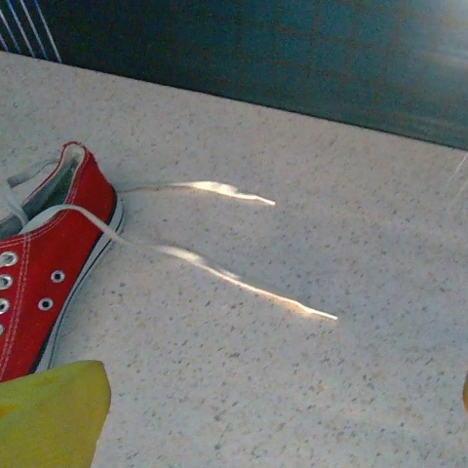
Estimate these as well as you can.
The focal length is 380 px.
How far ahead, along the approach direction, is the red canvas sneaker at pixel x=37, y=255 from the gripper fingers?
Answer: Around 15.6 cm forward.
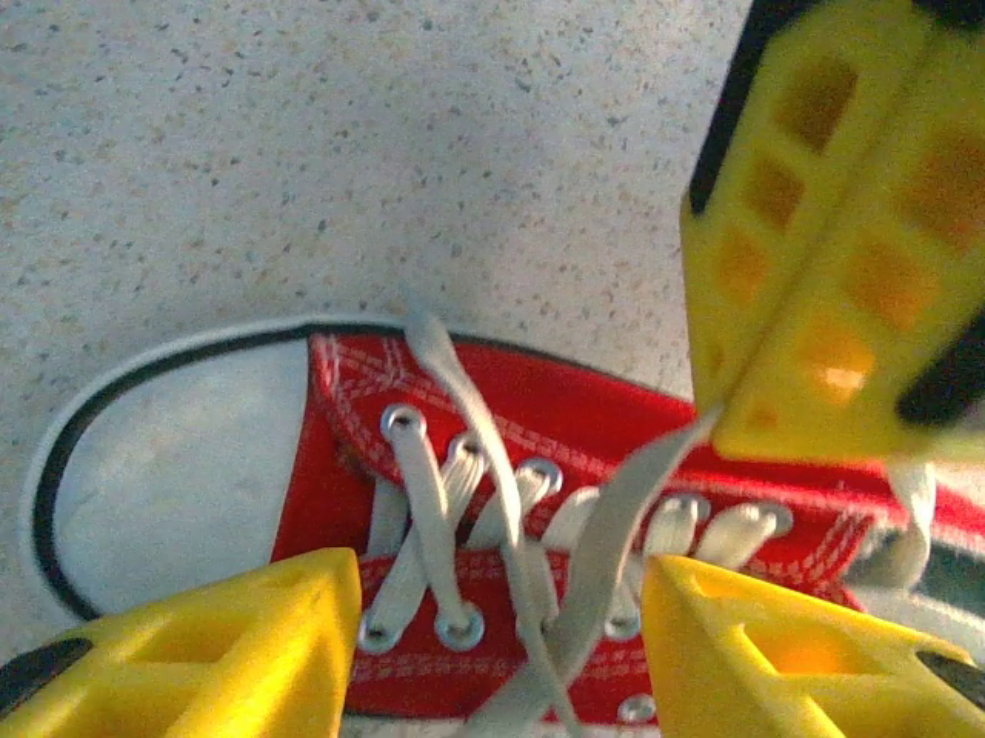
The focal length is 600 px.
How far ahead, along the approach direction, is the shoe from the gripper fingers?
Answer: Around 2.7 cm forward.
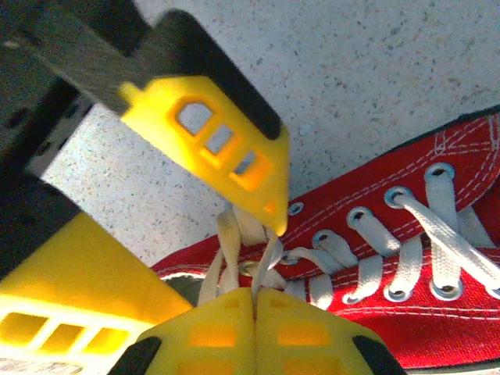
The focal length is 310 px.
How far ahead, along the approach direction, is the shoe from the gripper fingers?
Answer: Around 1.9 cm forward.
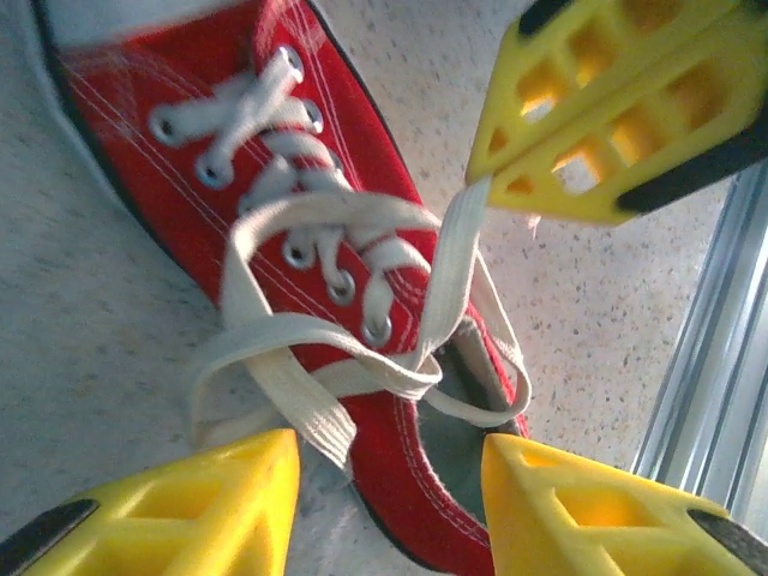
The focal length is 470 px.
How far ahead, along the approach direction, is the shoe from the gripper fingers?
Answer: Around 6.0 cm forward.
